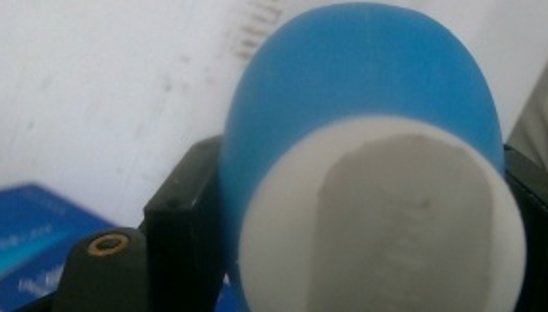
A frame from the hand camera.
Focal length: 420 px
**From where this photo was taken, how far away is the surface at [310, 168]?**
0.063 meters

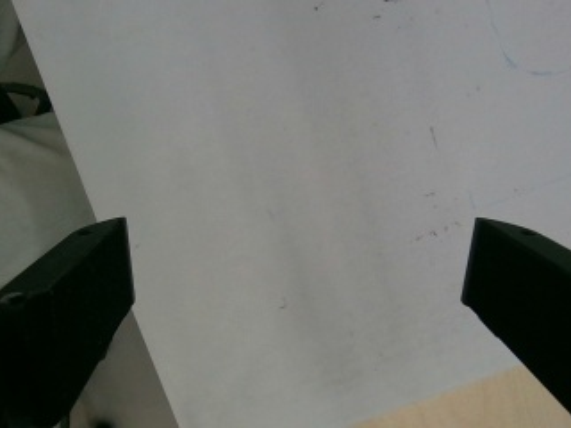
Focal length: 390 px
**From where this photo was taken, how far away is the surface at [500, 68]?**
0.275 meters

